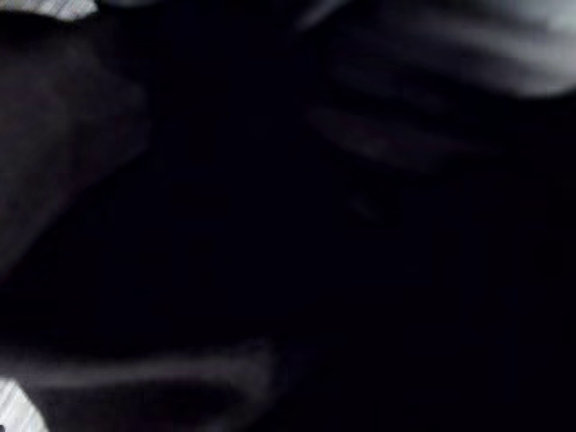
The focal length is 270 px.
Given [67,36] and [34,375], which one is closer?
[34,375]

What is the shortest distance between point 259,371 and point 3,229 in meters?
0.083

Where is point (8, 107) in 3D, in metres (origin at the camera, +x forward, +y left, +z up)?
(0.082, 0.089, 0.036)

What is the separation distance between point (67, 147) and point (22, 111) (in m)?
0.016

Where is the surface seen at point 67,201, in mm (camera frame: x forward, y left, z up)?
(85, 71, 7)

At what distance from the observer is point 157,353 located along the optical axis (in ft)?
0.232

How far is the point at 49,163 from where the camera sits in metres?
0.084

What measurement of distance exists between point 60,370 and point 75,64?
0.328 feet

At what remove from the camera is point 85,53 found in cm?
9.9

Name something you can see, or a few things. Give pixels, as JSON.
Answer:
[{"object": "dark cloth", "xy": [225, 225]}]

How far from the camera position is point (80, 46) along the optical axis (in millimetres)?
98

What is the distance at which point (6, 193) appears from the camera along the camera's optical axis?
0.252 ft

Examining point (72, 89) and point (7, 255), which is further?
point (72, 89)

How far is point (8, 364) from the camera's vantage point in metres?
0.066

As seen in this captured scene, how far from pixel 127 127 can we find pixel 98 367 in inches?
3.36

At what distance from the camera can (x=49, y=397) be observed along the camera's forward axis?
68 mm

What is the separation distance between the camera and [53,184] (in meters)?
0.084
